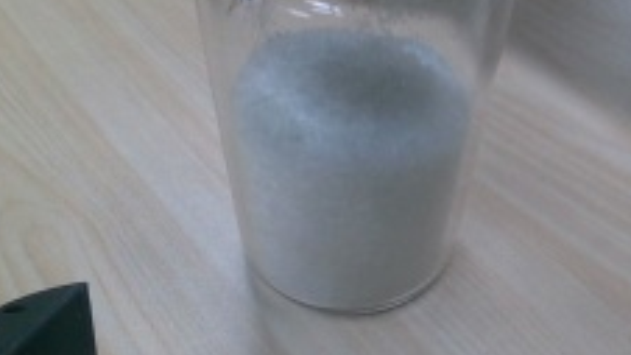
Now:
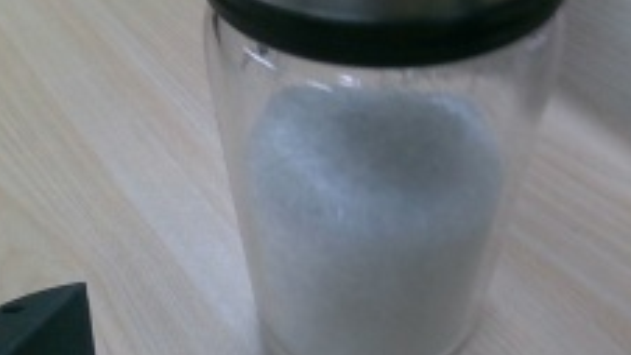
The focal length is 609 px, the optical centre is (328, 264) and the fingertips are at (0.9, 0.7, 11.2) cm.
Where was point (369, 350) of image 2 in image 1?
[348, 280]
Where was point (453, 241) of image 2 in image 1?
[424, 165]
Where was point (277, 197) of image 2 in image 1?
[261, 127]
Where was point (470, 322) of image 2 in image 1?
[442, 259]
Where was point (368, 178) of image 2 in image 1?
[344, 110]
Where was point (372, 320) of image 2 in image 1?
[350, 247]
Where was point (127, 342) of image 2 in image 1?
[121, 281]
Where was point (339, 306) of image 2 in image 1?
[319, 233]
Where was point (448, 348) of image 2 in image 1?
[421, 281]
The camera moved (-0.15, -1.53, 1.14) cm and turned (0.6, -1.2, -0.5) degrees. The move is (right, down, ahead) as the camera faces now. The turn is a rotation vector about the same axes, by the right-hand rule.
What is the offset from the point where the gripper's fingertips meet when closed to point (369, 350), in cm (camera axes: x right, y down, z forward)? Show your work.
Same point in image 1: (348, 280)
Lens distortion: small
Corrected for the turn = (348, 280) rotated by (-0.6, 1.2, 0.5) degrees = (361, 287)
Parallax in y = 287 - 350 = -63 px
Pixels from centre = 287 - 264 = 23 px
Depth = (focal length * move down - pixels from centre * move ahead) / parallax = (609 * (-1.53) - 23 * 1.14) / (-63) = (-931.77 - 26.22) / (-63) = -957.99 / (-63) = 15.2 cm
Right of the camera = (x - centre x) * depth / focal length = (369 - 328) * 15.2 / 609 = 1.0 cm
Down from the camera = (y - centre y) * depth / focal length = (350 - 264) * 15.2 / 609 = 2.1 cm
Offset = (right, down, depth) - fingertips = (1.0, 2.1, 15.2) - (0.9, 0.7, 11.2) = (0.1, 1.4, 4.0) cm
Between the fingers? no
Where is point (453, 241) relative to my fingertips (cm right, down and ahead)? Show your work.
Same point in image 1: (424, 165)
Lens distortion: small
Corrected for the turn = (424, 165) rotated by (-0.6, 1.2, 0.5) degrees = (438, 172)
Parallax in y = 172 - 241 = -69 px
Pixels from centre = 172 - 264 = -92 px
Depth = (focal length * move down - pixels from centre * move ahead) / parallax = (609 * (-1.53) - (-92) * 1.14) / (-69) = (-931.77 - (-104.88)) / (-69) = -826.89 / (-69) = 12.0 cm
Right of the camera = (x - centre x) * depth / focal length = (453 - 328) * 12.0 / 609 = 2.5 cm
Down from the camera = (y - centre y) * depth / focal length = (241 - 264) * 12.0 / 609 = -0.5 cm
Offset = (right, down, depth) - fingertips = (2.5, -0.5, 12.0) - (0.9, 0.7, 11.2) = (1.6, -1.2, 0.8) cm
Between the fingers? maybe
